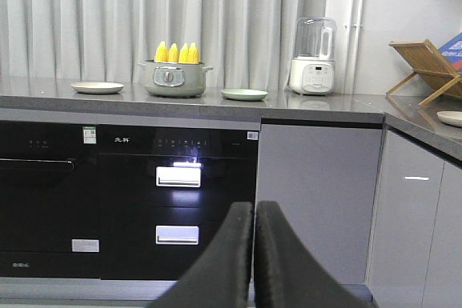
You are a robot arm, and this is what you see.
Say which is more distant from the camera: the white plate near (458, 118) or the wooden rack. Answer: wooden rack
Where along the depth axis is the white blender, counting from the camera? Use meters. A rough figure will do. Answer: 1.8
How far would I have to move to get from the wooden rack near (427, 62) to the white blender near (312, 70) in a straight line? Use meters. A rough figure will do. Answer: 0.5
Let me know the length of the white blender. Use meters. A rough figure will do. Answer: 0.4
